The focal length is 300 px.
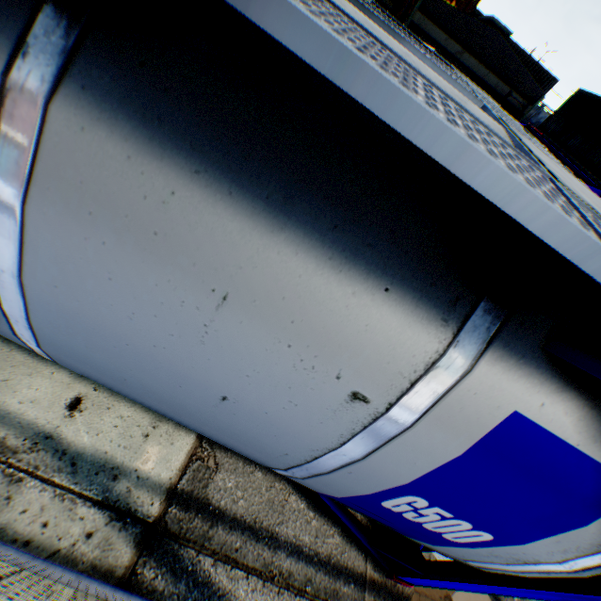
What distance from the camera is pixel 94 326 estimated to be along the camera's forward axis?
1.26m

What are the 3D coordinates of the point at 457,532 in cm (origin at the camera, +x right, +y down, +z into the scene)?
(88, 130, 169)

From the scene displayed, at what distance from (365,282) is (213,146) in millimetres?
654

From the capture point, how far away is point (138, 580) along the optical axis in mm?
2103

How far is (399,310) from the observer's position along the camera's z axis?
1070mm

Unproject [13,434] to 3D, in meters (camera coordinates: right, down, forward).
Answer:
(-2.11, 0.99, 2.22)

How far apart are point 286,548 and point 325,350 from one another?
97.4 inches

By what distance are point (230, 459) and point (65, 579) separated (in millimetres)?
1267

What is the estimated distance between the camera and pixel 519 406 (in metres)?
1.18

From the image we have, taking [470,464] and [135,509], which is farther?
[135,509]

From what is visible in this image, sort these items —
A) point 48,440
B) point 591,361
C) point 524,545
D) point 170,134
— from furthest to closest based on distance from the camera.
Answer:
point 48,440 > point 524,545 > point 591,361 > point 170,134

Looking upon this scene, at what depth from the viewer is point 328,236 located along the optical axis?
1.01m

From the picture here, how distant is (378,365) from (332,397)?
0.24 metres

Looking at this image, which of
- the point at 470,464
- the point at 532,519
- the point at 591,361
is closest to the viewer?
the point at 591,361

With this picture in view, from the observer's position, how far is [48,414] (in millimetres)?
2379

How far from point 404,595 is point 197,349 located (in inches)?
133

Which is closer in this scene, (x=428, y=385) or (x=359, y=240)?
(x=359, y=240)

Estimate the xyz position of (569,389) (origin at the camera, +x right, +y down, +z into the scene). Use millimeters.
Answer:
(1053, 349, 1179)

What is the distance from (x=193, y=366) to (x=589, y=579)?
2.53 m

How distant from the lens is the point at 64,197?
980mm

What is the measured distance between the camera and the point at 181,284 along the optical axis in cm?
107

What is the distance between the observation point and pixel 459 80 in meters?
2.52

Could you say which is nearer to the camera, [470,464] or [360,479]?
[470,464]
